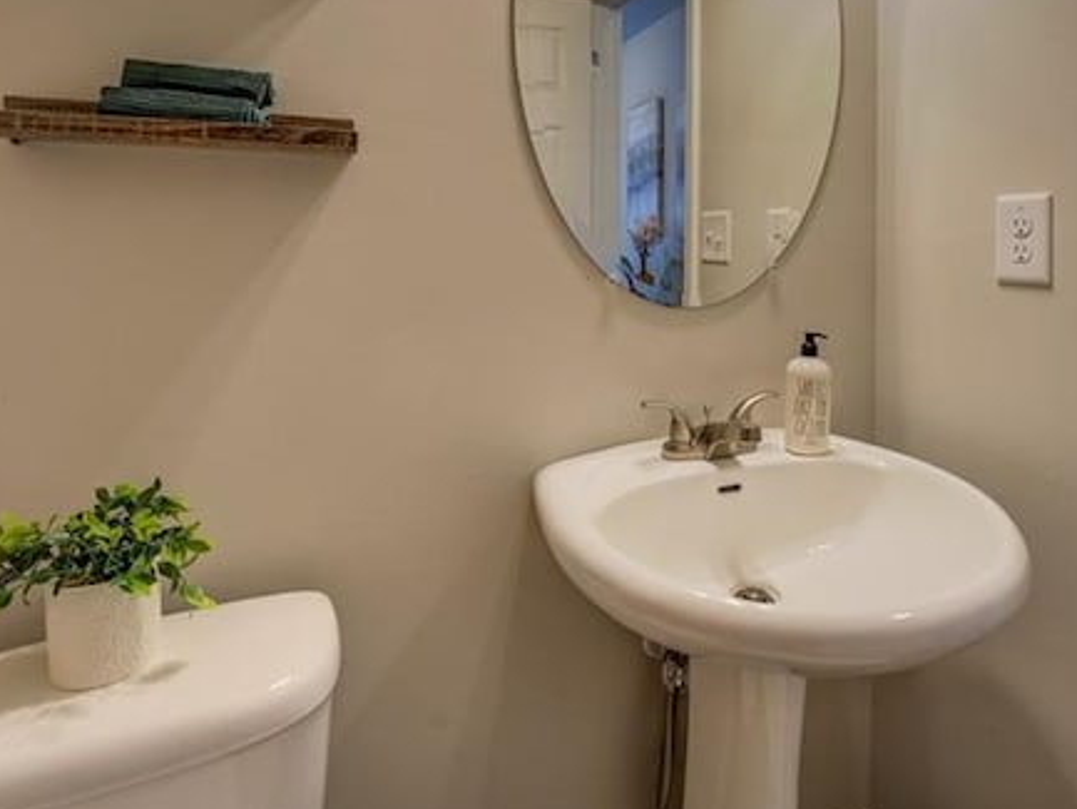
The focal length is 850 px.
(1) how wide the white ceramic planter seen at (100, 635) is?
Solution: about 0.096 m
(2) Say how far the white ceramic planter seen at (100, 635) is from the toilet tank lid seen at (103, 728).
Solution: about 0.072 m
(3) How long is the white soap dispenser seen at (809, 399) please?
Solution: about 0.140 m
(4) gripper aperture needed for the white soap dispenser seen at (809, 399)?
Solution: about 0.049 m
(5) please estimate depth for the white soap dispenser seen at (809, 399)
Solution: about 0.974 m
